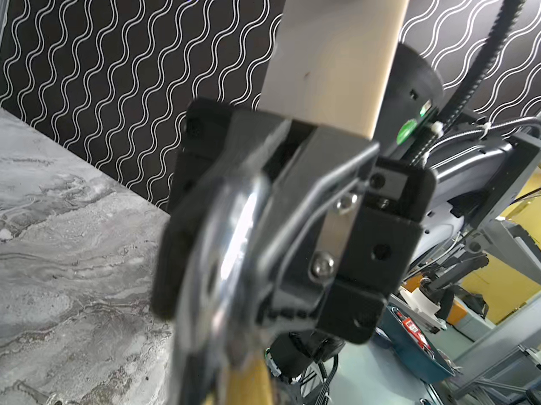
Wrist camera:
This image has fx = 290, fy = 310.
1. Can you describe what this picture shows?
A black and silver mechanical device with a blurry shiny metal part fills the middle of a tilted view, with a grey marbled surface, a dark wall of wavy white lines, and a cluttered room behind it.
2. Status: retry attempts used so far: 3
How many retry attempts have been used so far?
So far, 3 retry attempts have been used.
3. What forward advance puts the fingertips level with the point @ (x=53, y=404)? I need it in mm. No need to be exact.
Still 113 millimeters.
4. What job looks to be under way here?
No clear task can be made out, as the device isn't plainly working on anything.
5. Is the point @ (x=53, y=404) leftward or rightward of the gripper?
Easy: left.
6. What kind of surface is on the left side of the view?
A grey and white marbled surface
